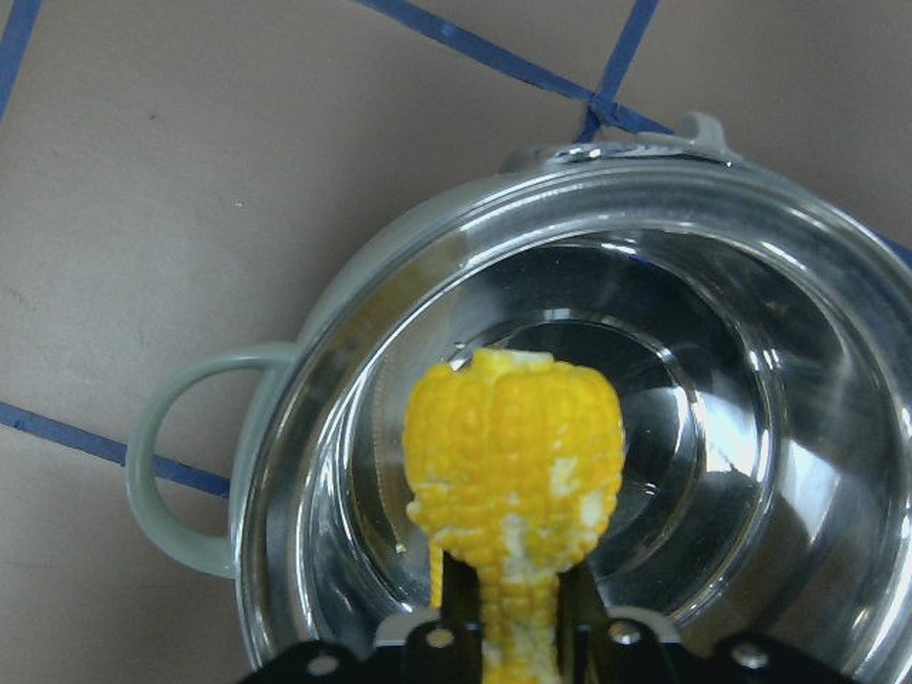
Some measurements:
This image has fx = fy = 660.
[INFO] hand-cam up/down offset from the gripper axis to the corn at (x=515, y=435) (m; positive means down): -0.039
